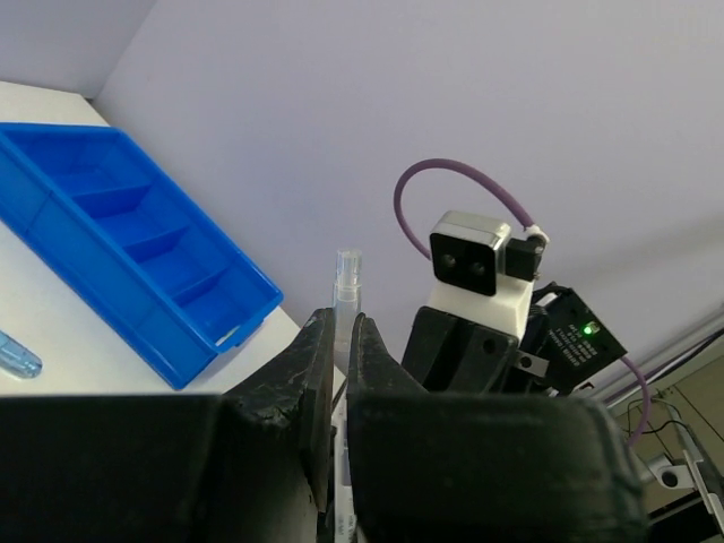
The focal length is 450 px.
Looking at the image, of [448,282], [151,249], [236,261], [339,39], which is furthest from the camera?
[339,39]

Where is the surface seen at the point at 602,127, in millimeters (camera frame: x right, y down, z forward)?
(353, -218, 647)

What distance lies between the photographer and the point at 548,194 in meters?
0.69

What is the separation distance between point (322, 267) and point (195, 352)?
1.150 ft

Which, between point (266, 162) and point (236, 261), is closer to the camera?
point (236, 261)

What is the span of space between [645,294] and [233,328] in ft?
2.08

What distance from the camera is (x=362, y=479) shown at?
0.03 meters

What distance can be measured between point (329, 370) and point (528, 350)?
0.734ft

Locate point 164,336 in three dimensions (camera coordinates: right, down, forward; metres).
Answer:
(-0.218, 0.067, 0.488)

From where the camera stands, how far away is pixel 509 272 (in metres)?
0.25

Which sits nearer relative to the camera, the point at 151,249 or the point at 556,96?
the point at 151,249

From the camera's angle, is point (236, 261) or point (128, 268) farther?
point (236, 261)

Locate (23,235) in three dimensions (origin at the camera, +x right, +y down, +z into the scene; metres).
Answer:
(-0.378, -0.044, 0.490)

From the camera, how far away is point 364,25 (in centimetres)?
68.9

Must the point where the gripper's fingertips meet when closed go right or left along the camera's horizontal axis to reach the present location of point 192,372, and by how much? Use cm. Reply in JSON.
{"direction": "left", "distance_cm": 18.4}

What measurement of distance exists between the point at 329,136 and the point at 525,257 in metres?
0.57

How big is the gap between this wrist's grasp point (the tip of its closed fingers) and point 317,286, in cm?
67.0

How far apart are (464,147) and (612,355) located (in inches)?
19.24

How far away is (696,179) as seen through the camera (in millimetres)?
634

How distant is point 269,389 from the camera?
0.08m

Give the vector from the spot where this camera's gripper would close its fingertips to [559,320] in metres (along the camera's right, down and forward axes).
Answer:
(0.137, 0.013, 0.145)

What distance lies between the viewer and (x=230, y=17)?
73.3 centimetres

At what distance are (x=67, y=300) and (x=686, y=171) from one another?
0.83m

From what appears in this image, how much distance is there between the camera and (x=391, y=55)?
69.2 cm

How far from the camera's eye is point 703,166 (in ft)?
2.06

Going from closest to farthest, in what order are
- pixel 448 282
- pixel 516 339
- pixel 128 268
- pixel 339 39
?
pixel 516 339, pixel 448 282, pixel 128 268, pixel 339 39

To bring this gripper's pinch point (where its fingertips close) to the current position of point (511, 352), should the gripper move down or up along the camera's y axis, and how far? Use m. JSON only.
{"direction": "down", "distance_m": 0.024}
